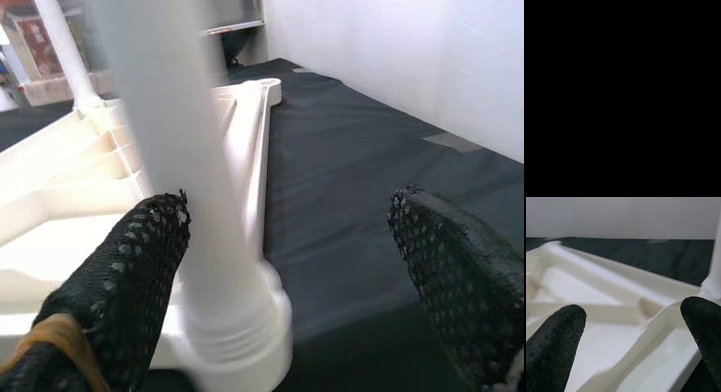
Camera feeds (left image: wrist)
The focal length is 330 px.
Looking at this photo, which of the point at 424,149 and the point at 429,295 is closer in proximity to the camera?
the point at 429,295

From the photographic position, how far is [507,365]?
5.8 centimetres

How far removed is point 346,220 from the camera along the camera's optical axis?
30.8 centimetres

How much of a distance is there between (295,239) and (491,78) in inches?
12.92

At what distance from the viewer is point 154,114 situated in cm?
9.8

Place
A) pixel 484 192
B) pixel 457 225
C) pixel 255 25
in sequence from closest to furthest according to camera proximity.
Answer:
pixel 457 225 < pixel 484 192 < pixel 255 25

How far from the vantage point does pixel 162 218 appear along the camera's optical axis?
83 mm

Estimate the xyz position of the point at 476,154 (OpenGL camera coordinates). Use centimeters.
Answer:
(25.8, 4.5, -39.9)

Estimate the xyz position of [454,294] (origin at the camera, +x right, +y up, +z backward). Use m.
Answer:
(0.040, -0.021, -0.069)

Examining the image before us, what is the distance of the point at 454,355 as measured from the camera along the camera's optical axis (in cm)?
7.0

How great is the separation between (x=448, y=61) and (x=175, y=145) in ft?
1.59

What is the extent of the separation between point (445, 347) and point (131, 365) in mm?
66

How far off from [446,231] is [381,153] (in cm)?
38.3

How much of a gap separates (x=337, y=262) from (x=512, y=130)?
301 mm

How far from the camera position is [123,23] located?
8.8cm

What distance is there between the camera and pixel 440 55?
467mm

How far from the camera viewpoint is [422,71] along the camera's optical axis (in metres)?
0.51

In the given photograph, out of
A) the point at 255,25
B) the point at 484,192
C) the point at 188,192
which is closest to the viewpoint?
the point at 188,192

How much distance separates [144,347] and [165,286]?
16mm

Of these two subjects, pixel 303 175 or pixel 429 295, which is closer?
pixel 429 295

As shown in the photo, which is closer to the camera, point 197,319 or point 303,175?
point 197,319

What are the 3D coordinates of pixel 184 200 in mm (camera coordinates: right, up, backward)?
(-25, -3, -106)

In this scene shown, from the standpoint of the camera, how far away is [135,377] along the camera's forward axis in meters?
0.06
